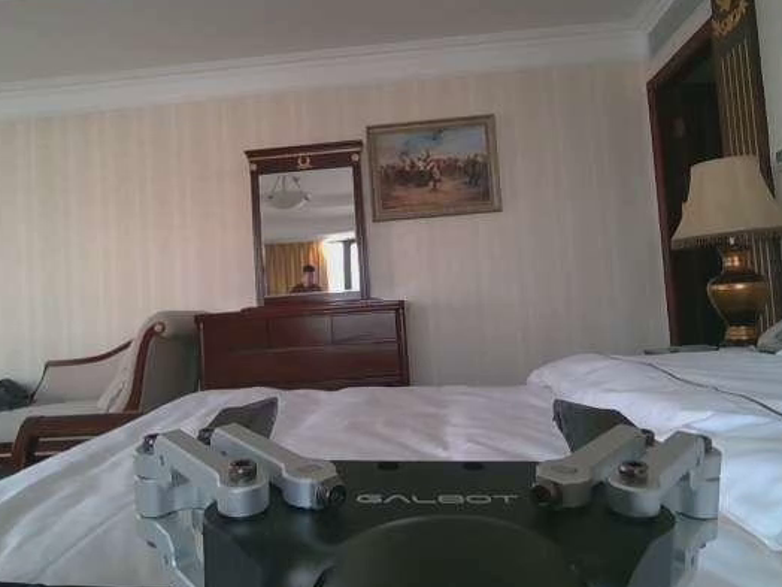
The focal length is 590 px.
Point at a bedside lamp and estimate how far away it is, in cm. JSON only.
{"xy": [729, 205], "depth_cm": 215.2}
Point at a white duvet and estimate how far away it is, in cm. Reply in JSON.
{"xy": [52, 525], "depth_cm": 64.7}
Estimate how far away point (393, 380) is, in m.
3.111
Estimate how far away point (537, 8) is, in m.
3.323
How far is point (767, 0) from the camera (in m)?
2.281
